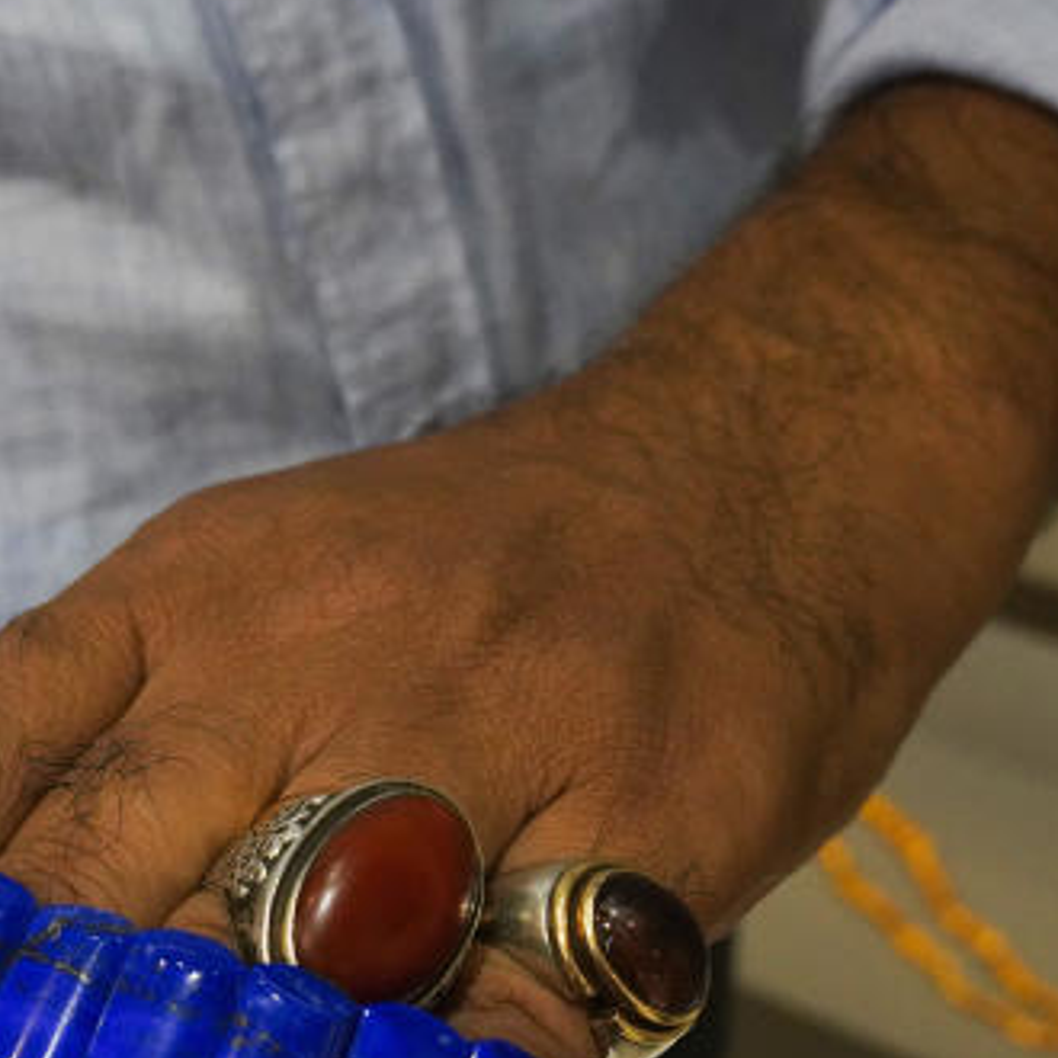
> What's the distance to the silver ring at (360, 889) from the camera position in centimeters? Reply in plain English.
That's 24.9 centimeters.
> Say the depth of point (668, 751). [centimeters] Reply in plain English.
Roughly 27.7 centimeters from the viewpoint.
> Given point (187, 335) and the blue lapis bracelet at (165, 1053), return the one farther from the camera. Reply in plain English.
Point (187, 335) sits farther back.
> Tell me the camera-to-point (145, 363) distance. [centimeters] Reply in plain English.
The camera is 34.4 centimeters from point (145, 363).
